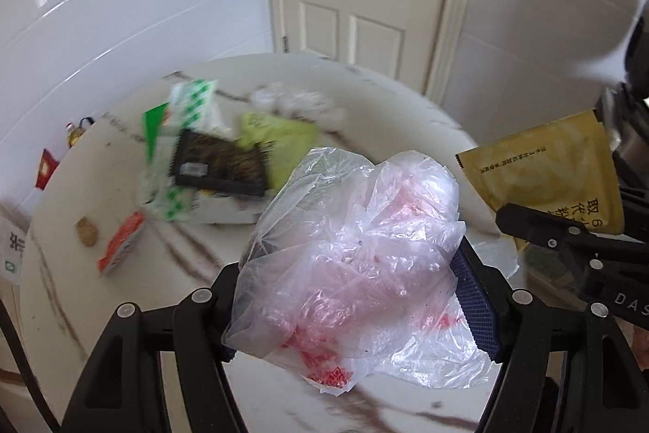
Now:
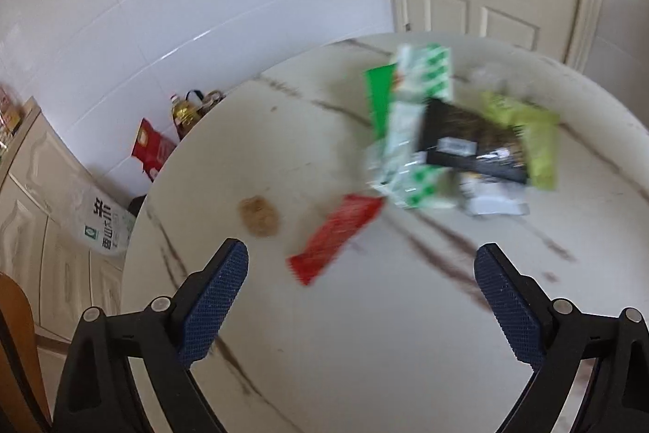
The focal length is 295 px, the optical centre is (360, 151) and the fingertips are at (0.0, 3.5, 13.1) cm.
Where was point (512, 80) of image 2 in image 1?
[284, 97]
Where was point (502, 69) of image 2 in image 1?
[281, 88]
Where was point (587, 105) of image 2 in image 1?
[380, 109]
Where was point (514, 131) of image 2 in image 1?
[261, 148]
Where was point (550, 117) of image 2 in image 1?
[310, 129]
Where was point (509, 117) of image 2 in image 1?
[263, 134]
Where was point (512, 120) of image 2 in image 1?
[265, 137]
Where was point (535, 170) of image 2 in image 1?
[277, 181]
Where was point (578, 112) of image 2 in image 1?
[366, 117]
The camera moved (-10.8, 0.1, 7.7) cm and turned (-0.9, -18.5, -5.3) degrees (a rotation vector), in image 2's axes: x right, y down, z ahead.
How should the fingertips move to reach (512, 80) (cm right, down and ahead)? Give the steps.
Same point in image 1: (284, 97)
Lens distortion: too large to triangulate
Estimated depth ≈ 24.9 cm
Right of the camera ≈ 14.5 cm
Down from the camera ≈ -6.8 cm
Offset = (right, down, depth) - fingertips = (14.5, -6.8, 24.9) - (0.0, 3.5, 13.1) = (14.5, -10.3, 11.8) cm
Would closing now pinch that exact spot? no
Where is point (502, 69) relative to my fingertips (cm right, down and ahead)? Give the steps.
Same point in image 1: (281, 88)
Lens distortion: too large to triangulate
Estimated depth ≈ 26.3 cm
Right of the camera ≈ 14.2 cm
Down from the camera ≈ -8.2 cm
Offset = (right, down, depth) - fingertips = (14.2, -8.2, 26.3) - (0.0, 3.5, 13.1) = (14.2, -11.7, 13.2) cm
Would closing now pinch that exact spot? no
